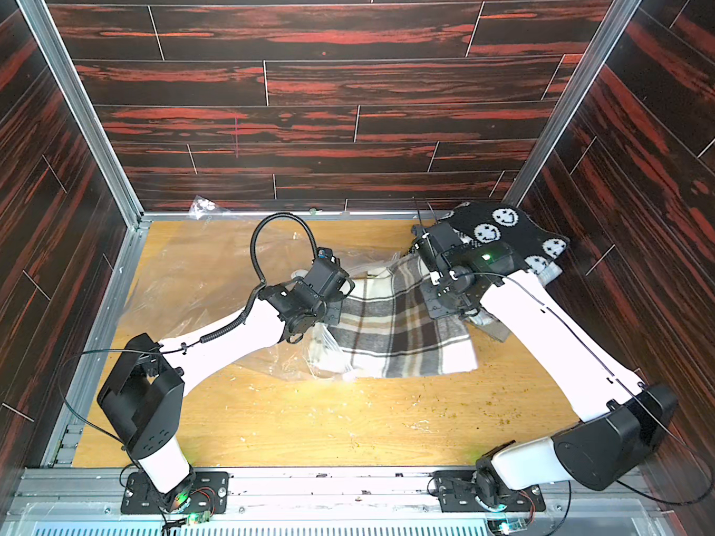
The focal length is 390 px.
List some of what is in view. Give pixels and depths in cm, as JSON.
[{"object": "aluminium front rail", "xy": [260, 503], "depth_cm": 74.4}]
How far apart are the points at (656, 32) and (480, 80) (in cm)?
30.6
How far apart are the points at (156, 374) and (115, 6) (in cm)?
74.3
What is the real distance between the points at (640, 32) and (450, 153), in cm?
43.1
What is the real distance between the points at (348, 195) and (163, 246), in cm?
58.5
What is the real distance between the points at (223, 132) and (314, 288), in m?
0.570
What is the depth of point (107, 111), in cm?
97.7
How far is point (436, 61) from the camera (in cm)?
87.1
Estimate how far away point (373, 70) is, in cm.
88.3
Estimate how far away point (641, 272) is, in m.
0.756
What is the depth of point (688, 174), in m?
0.664
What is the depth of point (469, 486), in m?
0.752
